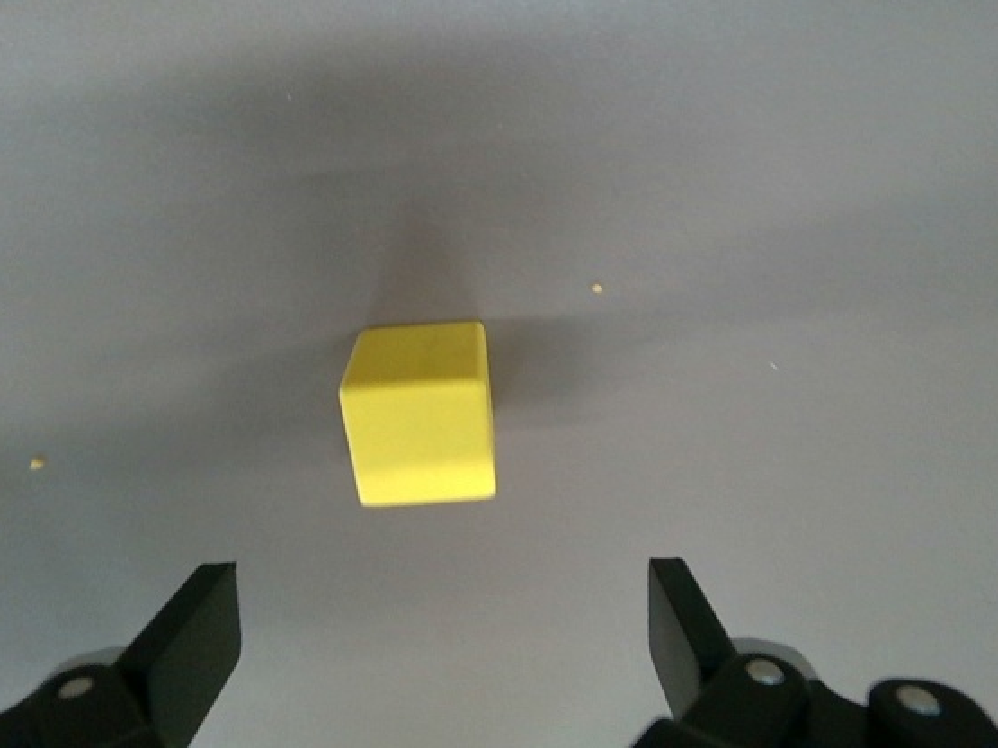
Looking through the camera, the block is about twenty-four centimetres away.
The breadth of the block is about five centimetres.
